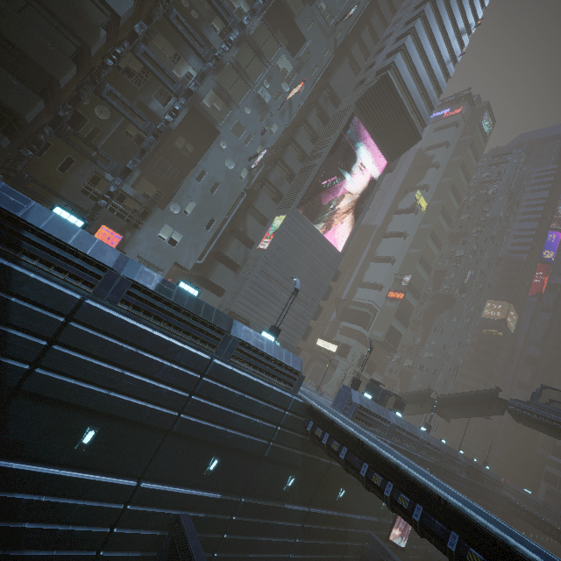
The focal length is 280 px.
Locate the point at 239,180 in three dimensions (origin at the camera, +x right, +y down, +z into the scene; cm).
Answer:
(-391, -963, 2692)

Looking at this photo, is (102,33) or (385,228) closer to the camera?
(102,33)

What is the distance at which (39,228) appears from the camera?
996 cm

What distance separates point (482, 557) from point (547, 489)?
299 ft

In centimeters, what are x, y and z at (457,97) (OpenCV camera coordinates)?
(4101, -4243, 6512)

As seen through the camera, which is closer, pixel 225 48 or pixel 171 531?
pixel 171 531

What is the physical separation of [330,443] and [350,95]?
37263 mm

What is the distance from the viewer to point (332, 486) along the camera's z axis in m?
19.9

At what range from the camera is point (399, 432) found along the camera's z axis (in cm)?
2514

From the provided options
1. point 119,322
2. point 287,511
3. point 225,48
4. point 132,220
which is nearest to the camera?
point 119,322

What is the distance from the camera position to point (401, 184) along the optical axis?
63.0m

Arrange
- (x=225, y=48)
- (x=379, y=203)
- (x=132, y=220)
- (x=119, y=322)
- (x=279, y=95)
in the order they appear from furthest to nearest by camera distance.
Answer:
(x=379, y=203), (x=279, y=95), (x=225, y=48), (x=132, y=220), (x=119, y=322)

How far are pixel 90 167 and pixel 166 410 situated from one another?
59.7 feet

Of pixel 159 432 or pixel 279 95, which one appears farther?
pixel 279 95

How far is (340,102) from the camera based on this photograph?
35188 mm

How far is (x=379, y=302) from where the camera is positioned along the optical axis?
2064 inches

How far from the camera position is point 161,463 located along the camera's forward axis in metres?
12.9

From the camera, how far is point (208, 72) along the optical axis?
22156 mm

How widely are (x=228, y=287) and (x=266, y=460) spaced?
16599 millimetres

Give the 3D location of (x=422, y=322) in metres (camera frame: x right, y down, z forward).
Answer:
(33.29, 9.73, 65.56)

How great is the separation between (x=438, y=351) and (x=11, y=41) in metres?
70.1

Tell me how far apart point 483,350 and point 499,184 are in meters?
43.9

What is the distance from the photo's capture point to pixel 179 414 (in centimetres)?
1318
